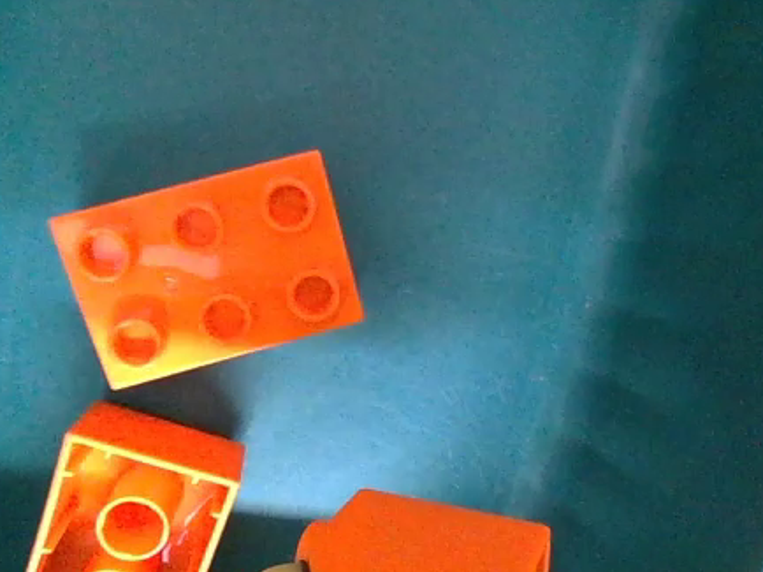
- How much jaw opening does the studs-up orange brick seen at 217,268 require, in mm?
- It measures about 31 millimeters.
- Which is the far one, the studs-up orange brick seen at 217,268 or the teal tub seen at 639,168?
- It's the teal tub.
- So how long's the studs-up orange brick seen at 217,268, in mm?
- My estimate is 47 millimeters.
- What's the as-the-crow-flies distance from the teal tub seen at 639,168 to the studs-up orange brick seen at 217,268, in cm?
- Roughly 8.9 centimeters in a straight line.
